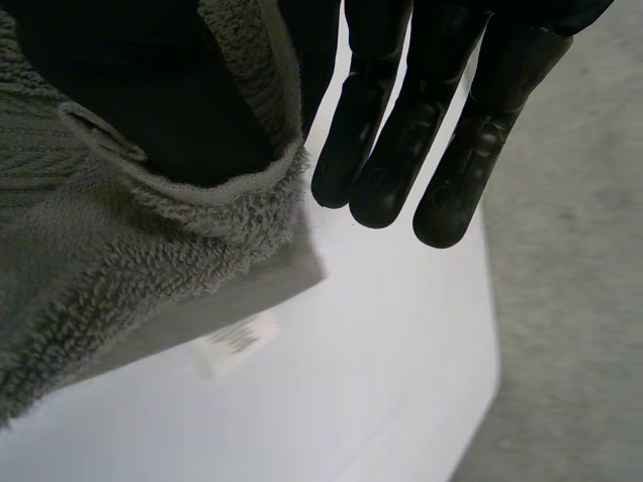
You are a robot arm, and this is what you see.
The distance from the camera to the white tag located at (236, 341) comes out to twenty centimetres.
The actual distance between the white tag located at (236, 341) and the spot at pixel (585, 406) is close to fifty-five centimetres.
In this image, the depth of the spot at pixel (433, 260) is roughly forty-two centimetres.
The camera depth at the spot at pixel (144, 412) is sixteen centimetres.
